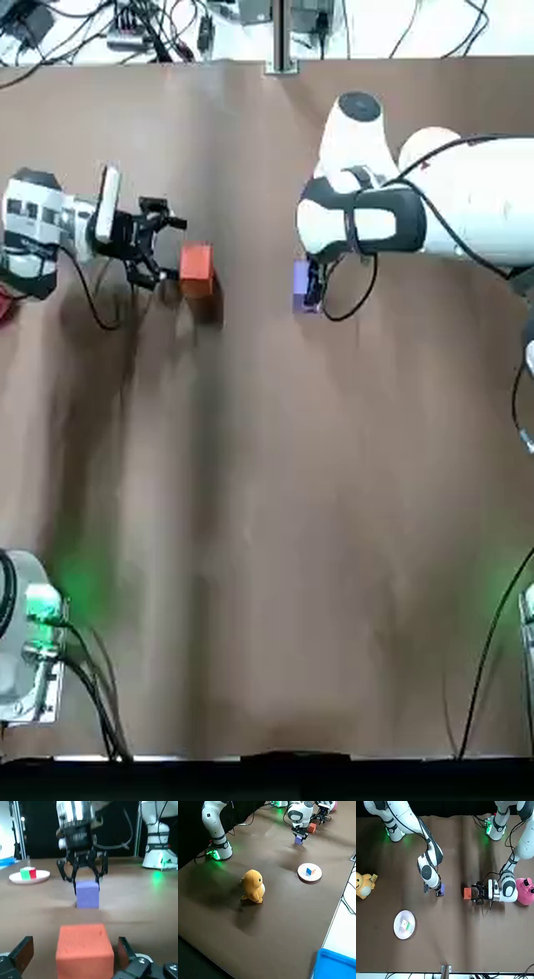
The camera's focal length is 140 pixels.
Question: How far do I shift left or right to line up with the orange block at (85, 949)?
Answer: Looks like 10 millimetres to the right.

Question: How far does the camera sit from the orange block at (85, 949)?
Answer: Approximately 157 millimetres.

Question: Find the gripper-frame vertical offset from the pointing axis to the orange block at (85, 949).
Answer: Nudge it 12 millimetres down.

